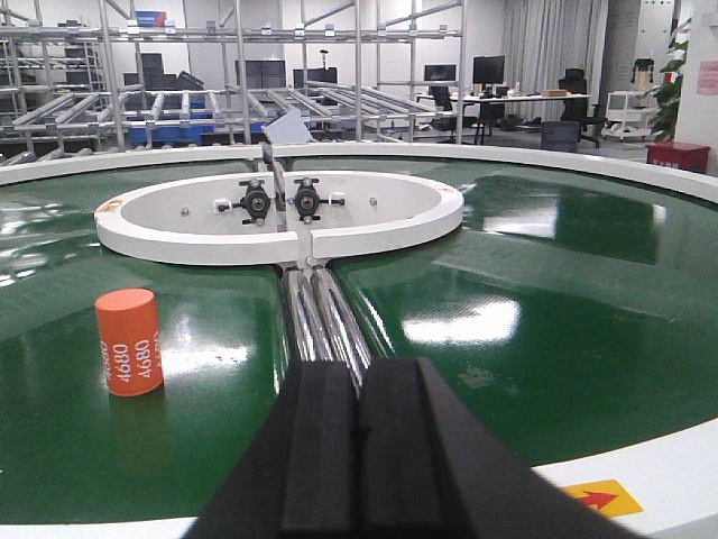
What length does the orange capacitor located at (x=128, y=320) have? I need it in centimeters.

Roughly 8.7 cm at its longest.

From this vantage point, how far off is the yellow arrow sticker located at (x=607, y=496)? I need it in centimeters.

About 28.6 cm from the camera.

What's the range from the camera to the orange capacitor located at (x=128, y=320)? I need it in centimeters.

Around 43.8 cm.

